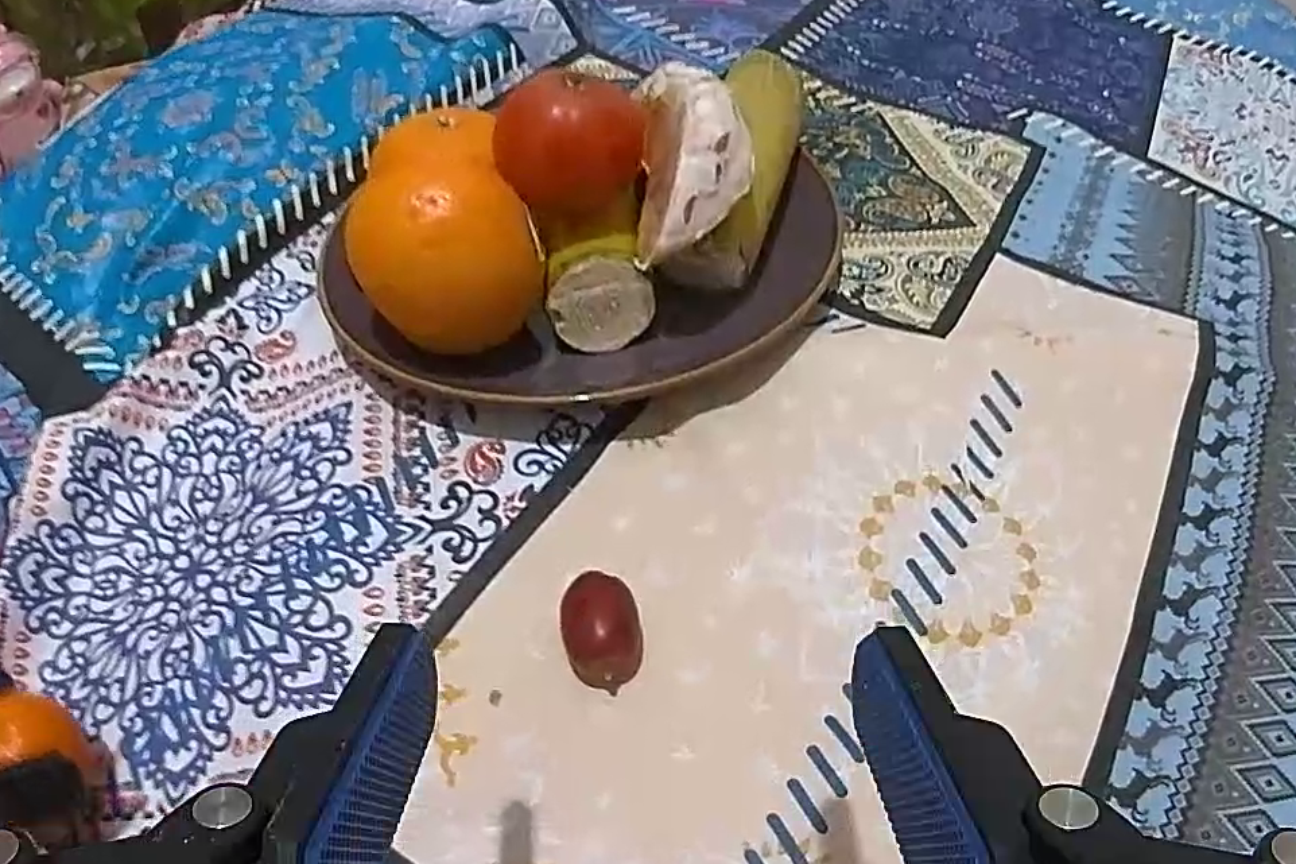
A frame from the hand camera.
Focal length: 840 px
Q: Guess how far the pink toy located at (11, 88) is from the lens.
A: 26.4 inches
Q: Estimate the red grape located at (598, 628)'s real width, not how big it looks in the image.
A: 0.8 inches
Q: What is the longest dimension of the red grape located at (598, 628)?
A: 1.2 inches
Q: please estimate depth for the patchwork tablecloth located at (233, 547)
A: 9.1 inches
